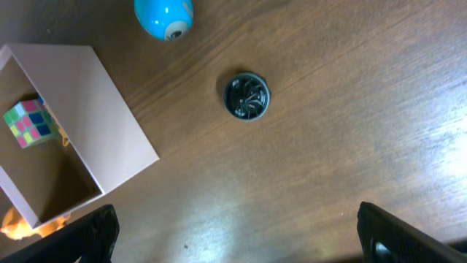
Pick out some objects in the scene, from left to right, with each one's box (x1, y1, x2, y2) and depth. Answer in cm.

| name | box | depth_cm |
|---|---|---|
| white box | [0, 44, 158, 228] | 37.5 |
| rubik's cube | [4, 99, 57, 148] | 33.7 |
| blue toy ball | [134, 0, 193, 40] | 23.2 |
| black round container | [223, 72, 271, 121] | 25.6 |

